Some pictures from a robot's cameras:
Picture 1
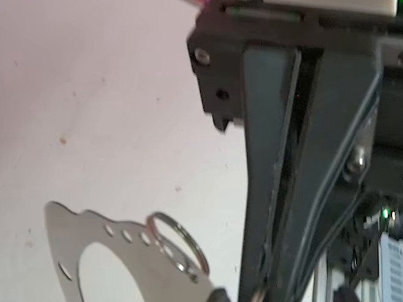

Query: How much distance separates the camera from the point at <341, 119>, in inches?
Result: approximately 4.8 inches
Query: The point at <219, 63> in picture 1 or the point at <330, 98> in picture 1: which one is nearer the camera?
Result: the point at <330, 98> in picture 1
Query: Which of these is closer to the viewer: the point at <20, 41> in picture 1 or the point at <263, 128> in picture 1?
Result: the point at <263, 128> in picture 1
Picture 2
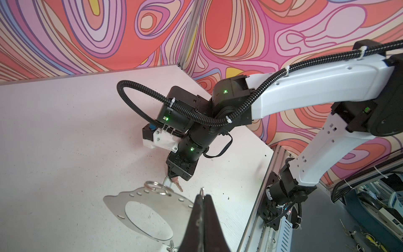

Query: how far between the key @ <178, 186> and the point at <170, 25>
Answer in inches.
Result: approximately 27.7 inches
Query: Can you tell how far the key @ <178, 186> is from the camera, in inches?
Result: approximately 15.2 inches
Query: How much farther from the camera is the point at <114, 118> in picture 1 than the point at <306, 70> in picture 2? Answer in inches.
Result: 12.7 inches
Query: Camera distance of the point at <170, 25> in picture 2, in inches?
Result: approximately 27.7 inches
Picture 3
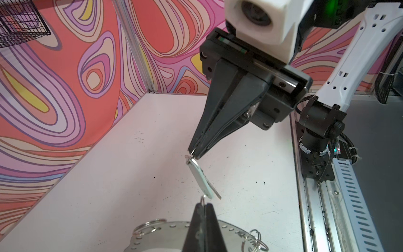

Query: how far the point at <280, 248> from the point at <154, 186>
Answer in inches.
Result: approximately 13.1 inches
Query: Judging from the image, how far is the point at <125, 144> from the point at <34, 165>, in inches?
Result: approximately 10.2 inches
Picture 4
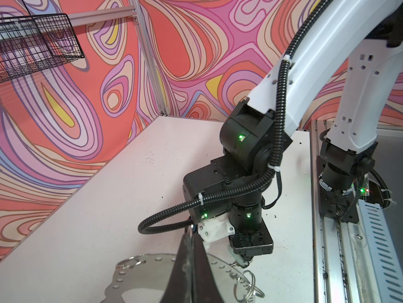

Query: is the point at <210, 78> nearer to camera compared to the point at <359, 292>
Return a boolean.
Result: false
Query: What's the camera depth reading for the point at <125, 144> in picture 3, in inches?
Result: approximately 24.1 inches
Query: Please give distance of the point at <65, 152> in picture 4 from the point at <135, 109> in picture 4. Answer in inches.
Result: approximately 14.0 inches
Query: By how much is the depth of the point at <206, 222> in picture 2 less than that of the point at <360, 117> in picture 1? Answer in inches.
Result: 2.0 inches
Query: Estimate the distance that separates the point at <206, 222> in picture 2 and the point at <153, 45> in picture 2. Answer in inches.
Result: approximately 31.0 inches
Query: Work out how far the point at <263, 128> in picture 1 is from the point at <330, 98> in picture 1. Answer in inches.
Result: approximately 0.9 inches
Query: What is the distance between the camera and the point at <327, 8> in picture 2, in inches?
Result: approximately 18.9 inches
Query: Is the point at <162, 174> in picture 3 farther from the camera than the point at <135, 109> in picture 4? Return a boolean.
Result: false
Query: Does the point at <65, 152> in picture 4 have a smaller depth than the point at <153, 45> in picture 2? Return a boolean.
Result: true
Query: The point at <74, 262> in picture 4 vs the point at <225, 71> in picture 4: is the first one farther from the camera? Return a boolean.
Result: false
